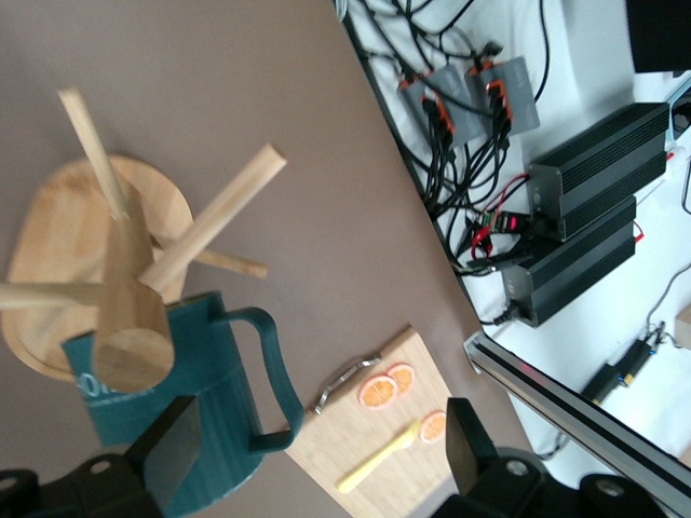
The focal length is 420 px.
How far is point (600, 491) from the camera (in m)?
0.095
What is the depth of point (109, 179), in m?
0.248
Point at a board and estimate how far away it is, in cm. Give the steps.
Pixel: (337, 439)
Opposite edges: (326, 492), (446, 387)
Span in pixels = √((446 - 326)² + (492 - 387)²) = 159 px
Physical span ≈ 23.6 cm
Distance = focal length · physical span / span in pixels = 420 · 23.6 / 159 = 62.3 cm
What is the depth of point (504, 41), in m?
0.516
